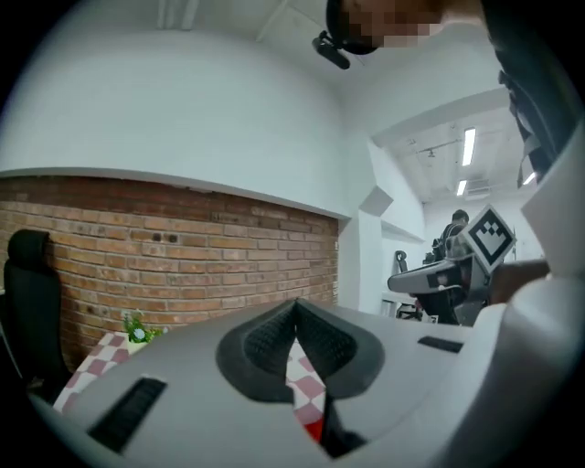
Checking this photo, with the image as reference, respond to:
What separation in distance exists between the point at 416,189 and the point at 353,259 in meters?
4.507

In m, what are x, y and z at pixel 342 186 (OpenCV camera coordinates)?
(0.360, -0.345, 0.969)

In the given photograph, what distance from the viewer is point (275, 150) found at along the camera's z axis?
654mm

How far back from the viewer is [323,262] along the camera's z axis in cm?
96.9

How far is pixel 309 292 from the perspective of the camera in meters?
0.873

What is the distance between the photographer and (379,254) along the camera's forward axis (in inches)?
43.23

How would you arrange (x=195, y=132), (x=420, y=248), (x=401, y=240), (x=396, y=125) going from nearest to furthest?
1. (x=195, y=132)
2. (x=396, y=125)
3. (x=401, y=240)
4. (x=420, y=248)

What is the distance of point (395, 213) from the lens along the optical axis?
1653 millimetres

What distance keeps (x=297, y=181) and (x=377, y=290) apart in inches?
42.64

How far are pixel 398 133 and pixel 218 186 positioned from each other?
1423 mm

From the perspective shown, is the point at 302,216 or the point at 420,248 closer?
the point at 302,216

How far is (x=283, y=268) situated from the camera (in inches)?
30.86

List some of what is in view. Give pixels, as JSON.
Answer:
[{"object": "black chair", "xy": [33, 311]}]

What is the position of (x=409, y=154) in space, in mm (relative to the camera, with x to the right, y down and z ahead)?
(2345, -1618, 2093)

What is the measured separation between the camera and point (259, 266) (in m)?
0.700

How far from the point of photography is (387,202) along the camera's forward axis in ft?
3.432

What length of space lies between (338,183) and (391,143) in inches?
29.43

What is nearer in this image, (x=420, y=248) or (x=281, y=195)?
(x=281, y=195)
